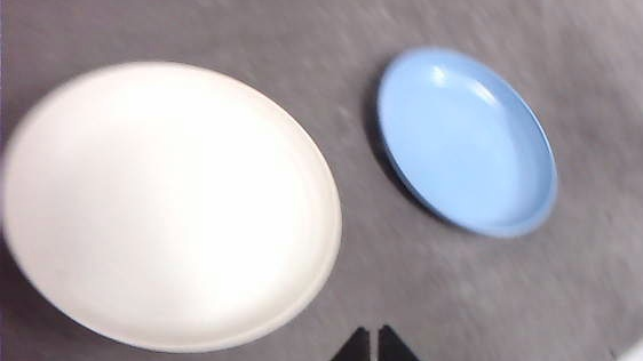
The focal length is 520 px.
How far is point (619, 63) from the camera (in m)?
0.746
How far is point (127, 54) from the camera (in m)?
0.381
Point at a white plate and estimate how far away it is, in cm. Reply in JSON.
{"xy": [169, 206], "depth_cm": 34.5}
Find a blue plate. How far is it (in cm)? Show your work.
Location: (468, 141)
Edge pixels: (386, 66), (542, 222)
Span in pixels = √((542 - 386)² + (222 - 66)²) = 221 px
Physical span ≈ 20.8 cm
Depth = focal length · physical span / span in pixels = 520 · 20.8 / 221 = 48.9 cm
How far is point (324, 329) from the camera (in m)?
0.367
